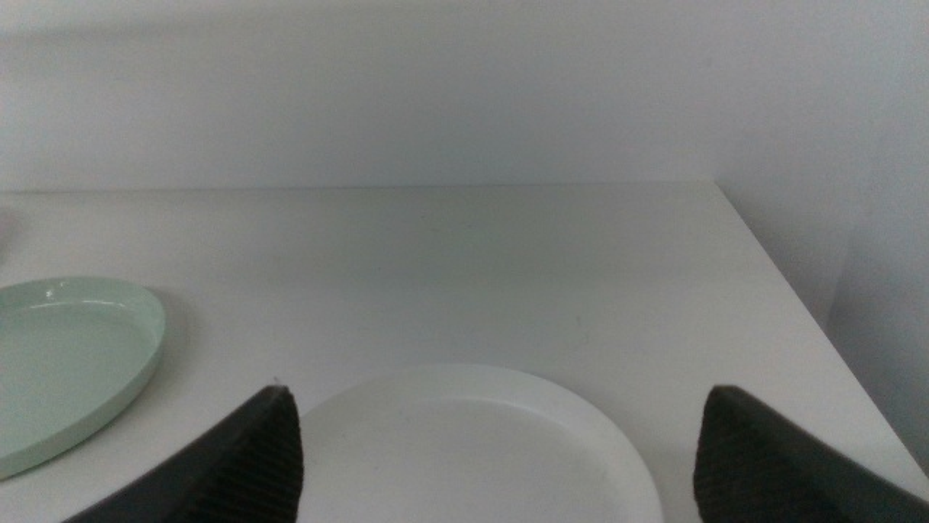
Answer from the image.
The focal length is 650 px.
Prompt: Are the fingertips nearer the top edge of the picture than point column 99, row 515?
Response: Yes.

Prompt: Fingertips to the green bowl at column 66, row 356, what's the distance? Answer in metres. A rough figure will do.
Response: It measures 0.39 metres.

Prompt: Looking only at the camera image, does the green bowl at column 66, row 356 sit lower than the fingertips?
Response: No.

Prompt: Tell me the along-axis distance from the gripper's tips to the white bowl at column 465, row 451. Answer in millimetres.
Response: 175 millimetres ahead.

